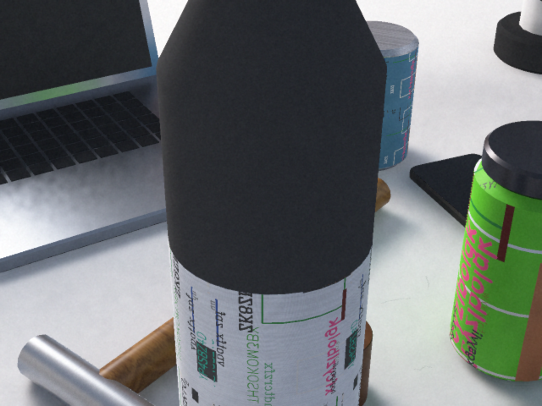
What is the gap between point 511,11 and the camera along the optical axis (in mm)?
1064

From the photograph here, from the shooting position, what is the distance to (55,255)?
2.001 ft

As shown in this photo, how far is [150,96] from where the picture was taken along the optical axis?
81.6cm

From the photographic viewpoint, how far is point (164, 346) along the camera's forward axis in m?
0.50

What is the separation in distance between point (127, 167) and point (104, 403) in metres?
0.28

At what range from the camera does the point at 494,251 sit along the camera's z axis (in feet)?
1.52

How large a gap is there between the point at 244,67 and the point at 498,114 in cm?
57.6

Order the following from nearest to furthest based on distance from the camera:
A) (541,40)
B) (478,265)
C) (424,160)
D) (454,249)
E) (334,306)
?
(334,306), (478,265), (454,249), (424,160), (541,40)

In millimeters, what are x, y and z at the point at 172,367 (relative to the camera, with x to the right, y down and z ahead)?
(-59, 98, 503)

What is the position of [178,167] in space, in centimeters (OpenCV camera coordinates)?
(-3.5, -1.3, 31.7)

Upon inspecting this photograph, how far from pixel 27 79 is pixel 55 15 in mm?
66

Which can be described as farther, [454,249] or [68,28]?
[68,28]

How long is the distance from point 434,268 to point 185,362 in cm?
27.7

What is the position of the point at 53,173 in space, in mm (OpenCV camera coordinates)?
(-177, -24, 689)

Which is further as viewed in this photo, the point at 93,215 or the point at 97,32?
the point at 97,32

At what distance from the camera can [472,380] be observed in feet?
1.66

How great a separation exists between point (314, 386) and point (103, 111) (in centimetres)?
49.1

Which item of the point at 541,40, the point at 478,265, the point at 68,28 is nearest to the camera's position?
the point at 478,265

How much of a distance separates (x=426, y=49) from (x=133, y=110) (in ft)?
1.17

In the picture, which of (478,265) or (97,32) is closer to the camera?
(478,265)

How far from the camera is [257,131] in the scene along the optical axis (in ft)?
0.95

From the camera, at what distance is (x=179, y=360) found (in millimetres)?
384

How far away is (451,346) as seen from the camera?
0.53 meters
